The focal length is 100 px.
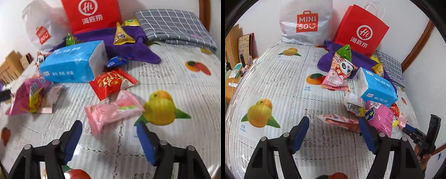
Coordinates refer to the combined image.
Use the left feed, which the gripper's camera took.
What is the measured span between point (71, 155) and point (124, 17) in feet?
1.862

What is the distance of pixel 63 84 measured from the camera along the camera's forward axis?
224 millimetres

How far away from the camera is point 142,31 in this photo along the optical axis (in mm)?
294

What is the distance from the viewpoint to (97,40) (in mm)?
376

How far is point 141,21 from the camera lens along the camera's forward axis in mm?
318

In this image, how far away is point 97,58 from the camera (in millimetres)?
197

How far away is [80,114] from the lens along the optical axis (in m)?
0.156

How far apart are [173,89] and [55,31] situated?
520 millimetres

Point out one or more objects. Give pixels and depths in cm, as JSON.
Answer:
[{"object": "pink snack packet", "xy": [113, 112], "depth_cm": 12.5}, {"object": "blue tissue pack", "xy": [72, 64], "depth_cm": 18.0}, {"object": "purple cloth", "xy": [124, 46], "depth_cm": 22.0}, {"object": "red packet", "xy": [113, 82], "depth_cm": 16.0}]

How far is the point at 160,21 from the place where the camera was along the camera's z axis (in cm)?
31.7

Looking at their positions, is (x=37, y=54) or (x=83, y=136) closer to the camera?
(x=83, y=136)

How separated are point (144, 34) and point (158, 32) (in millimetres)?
53

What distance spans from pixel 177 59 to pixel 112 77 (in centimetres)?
17.8

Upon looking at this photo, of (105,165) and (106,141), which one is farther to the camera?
(106,141)

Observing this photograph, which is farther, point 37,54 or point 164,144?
point 37,54

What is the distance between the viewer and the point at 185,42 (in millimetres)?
253

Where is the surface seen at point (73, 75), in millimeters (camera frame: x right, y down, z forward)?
(-76, -29, 201)

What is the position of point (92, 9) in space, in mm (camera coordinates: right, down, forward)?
(-75, -335, 324)
